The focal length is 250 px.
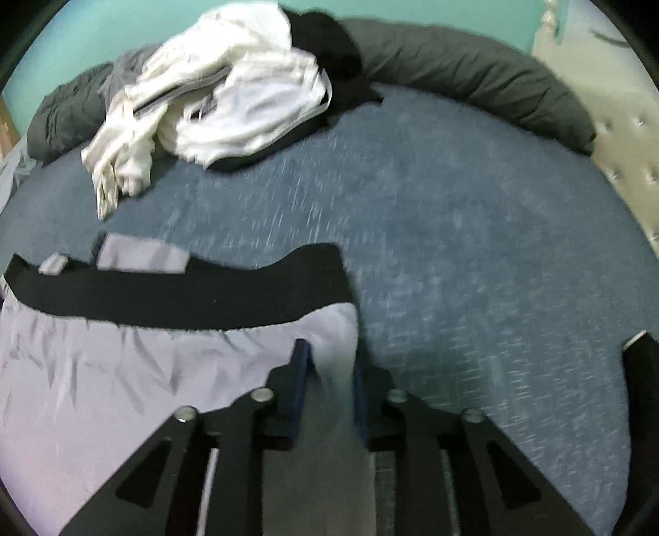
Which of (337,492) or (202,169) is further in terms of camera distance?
(202,169)

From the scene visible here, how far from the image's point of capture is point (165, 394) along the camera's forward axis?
0.363 feet

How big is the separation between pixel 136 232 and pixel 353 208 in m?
0.22

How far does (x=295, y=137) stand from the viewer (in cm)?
27.7

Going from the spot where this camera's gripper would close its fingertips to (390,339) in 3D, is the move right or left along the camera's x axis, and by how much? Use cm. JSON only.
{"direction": "right", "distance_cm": 3.5}

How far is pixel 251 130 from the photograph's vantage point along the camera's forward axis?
10.16 inches

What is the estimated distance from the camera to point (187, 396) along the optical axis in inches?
4.42

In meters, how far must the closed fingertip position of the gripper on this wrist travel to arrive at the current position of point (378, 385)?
0.04

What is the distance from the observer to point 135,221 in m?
0.21

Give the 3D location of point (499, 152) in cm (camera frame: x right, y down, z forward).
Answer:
(26.0, -20.7, 29.4)

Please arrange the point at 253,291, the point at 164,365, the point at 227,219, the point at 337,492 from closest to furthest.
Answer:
the point at 337,492 < the point at 164,365 < the point at 253,291 < the point at 227,219

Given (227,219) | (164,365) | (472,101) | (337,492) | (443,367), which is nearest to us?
(337,492)

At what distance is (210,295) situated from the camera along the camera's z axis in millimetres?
160

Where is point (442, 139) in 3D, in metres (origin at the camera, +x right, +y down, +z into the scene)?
(0.157, -0.208, 0.295)

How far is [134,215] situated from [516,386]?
0.38 metres

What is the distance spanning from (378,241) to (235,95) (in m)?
0.27

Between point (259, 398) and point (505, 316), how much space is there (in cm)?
18.0

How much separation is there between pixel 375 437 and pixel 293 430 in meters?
0.03

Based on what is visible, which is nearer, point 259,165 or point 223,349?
point 223,349

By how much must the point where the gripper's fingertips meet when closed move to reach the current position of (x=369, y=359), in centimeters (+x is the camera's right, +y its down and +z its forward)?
(2.1, 0.7, 1.8)

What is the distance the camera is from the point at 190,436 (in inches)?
2.26

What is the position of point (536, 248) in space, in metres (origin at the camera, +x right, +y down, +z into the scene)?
(0.211, -0.039, 0.201)

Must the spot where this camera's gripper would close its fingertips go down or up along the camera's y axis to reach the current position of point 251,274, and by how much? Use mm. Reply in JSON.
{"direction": "up", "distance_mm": 45}

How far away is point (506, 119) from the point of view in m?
0.38

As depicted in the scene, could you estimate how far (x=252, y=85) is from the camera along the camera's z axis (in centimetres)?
24.8

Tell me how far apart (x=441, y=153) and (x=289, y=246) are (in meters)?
0.24
